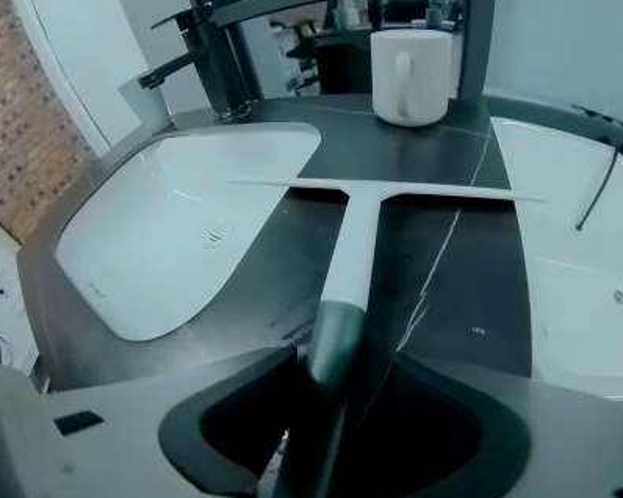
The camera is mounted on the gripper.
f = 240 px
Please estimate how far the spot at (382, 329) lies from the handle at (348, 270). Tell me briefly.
Somewhere around 0.034 meters.

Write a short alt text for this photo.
Gripper holding a squeegee over a bathroom counter

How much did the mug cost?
Can't tell from the photo.

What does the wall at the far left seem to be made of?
It seems to be made of brick.

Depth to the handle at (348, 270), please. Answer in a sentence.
It's about 0.113 meters away.

